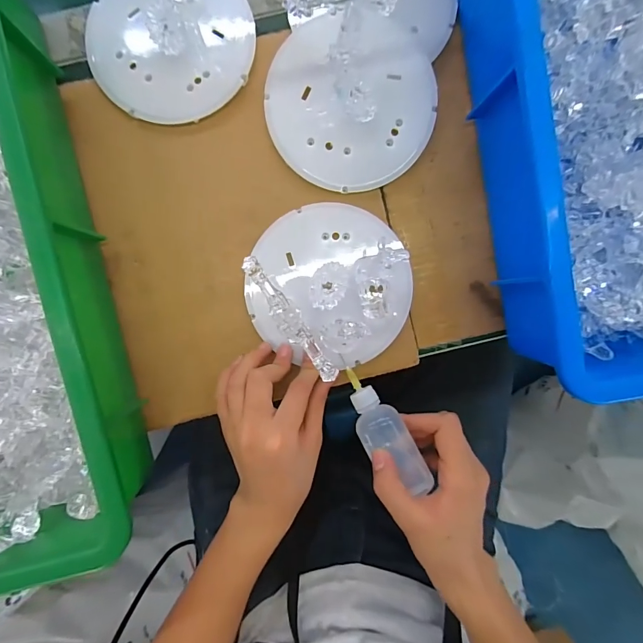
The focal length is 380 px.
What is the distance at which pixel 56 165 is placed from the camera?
0.27 metres

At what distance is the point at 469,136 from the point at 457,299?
0.434 feet

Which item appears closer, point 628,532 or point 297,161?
point 297,161

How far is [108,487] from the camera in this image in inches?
8.70

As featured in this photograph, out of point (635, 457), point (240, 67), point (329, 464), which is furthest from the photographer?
point (635, 457)

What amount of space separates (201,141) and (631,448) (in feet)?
3.43

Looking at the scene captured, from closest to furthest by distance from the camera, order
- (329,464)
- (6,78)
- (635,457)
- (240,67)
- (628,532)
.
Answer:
(6,78) → (240,67) → (329,464) → (635,457) → (628,532)

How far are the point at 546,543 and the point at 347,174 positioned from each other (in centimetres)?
125.4

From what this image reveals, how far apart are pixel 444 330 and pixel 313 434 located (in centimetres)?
13.6

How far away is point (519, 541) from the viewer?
1154 mm

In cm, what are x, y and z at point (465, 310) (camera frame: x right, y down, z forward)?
(11.8, -0.9, 32.1)

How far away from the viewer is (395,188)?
31.1 cm

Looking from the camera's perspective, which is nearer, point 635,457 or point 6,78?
point 6,78

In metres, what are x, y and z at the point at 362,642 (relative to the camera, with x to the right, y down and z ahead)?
(0.033, 0.263, 0.321)

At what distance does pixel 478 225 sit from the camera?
316 mm

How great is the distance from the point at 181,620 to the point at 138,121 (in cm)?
39.1

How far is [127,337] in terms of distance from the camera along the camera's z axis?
0.30 metres

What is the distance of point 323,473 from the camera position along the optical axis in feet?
1.39

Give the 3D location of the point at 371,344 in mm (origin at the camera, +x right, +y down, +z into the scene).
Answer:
(39, 18, 307)

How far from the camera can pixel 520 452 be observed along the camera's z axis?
916mm

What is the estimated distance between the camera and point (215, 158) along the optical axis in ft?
0.97

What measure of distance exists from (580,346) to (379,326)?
5.07 inches
